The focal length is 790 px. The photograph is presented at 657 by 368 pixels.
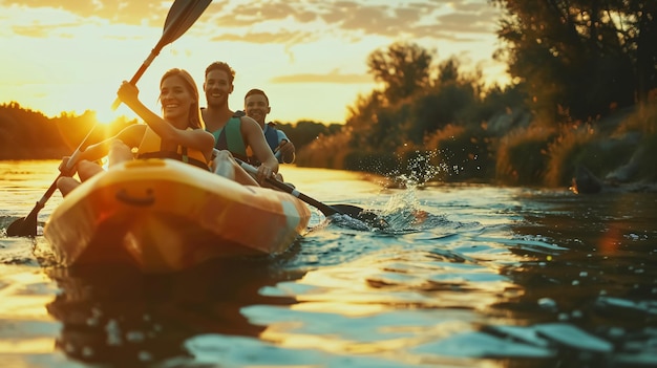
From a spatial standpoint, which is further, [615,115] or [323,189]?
[615,115]

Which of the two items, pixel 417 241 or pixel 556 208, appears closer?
pixel 417 241

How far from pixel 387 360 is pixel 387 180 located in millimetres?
17523

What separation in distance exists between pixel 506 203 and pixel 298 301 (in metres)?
6.82

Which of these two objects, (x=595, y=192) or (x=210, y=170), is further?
(x=595, y=192)

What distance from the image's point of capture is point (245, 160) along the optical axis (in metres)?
7.12

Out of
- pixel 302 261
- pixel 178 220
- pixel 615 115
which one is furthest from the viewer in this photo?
pixel 615 115

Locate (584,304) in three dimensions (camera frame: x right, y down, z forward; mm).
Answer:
(1057, 499, 3281)

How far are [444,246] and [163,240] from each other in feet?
7.15

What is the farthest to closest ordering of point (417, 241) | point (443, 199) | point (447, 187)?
point (447, 187)
point (443, 199)
point (417, 241)

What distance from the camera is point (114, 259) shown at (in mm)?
3781

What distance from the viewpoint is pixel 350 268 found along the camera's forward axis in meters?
4.20

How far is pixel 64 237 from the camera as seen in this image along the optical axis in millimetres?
3898

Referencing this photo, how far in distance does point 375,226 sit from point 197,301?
359cm

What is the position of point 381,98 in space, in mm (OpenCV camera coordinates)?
(2969, -4821, 44438)

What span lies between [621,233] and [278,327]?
4.17 meters

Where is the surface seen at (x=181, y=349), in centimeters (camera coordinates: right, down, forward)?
(-47, 53, 253)

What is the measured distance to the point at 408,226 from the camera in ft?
21.4

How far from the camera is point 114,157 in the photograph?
457 centimetres

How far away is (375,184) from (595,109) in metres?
5.90

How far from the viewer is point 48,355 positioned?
97.9 inches

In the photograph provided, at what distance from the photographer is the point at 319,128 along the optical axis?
54.7 m

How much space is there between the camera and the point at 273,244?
14.7ft
